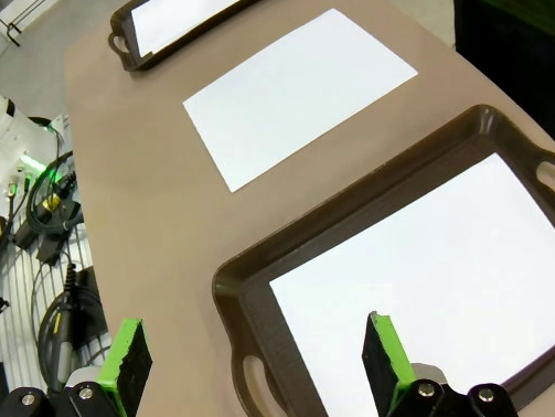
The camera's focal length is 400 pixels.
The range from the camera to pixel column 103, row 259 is 529 mm.
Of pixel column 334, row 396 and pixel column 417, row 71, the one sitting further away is pixel column 417, row 71.
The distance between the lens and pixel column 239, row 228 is 479 mm.
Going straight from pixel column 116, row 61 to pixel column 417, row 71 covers 603 mm.
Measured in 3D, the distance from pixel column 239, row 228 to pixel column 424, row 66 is 329 mm.
